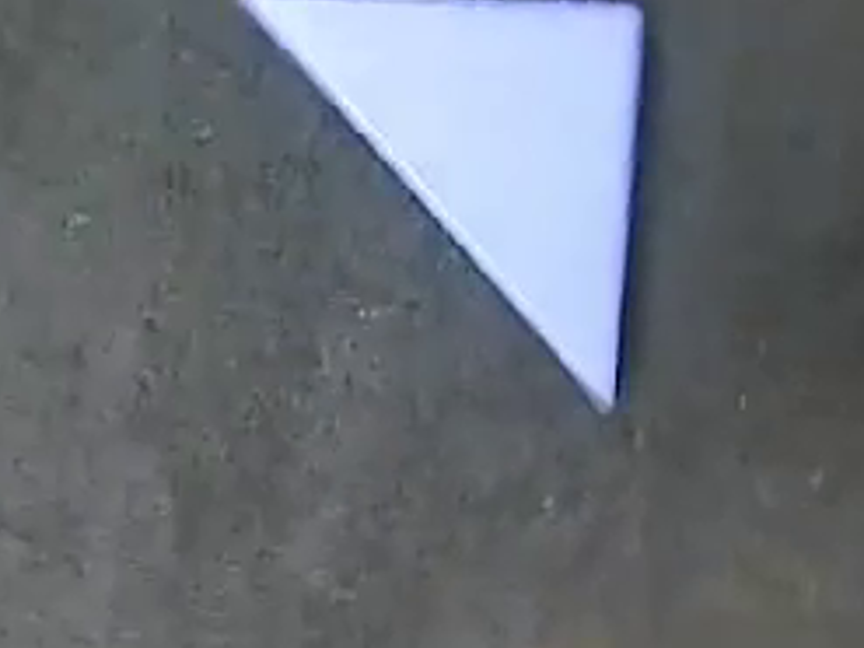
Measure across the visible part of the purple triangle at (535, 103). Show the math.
Real size ≈ 3.6 cm
Opposite edges: (421, 205), (641, 10)
Size in pixels = √((641 - 421)² + (205 - 10)²) = 294 px
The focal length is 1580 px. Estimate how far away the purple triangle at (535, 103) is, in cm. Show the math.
Depth = focal length × real size / size in pixels = 1580 × 3.6 / 294 = 19.3 cm
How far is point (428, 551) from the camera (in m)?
0.216
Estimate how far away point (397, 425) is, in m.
0.212
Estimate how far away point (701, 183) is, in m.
0.203
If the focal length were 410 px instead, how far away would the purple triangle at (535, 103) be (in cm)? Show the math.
Depth = focal length × real size / size in pixels = 410 × 3.6 / 294 = 5.0 cm
